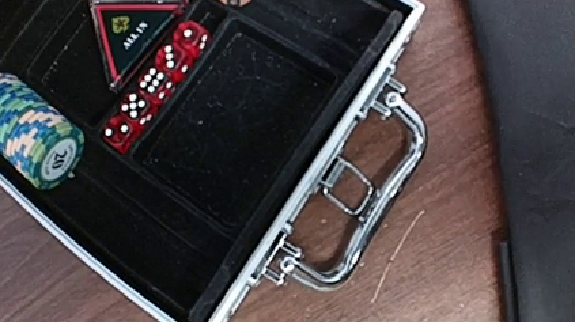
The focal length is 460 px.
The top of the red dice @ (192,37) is 2.0 cm above the work surface.
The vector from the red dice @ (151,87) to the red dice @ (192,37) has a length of 3.6 cm.
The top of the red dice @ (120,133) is 2.2 cm above the work surface.
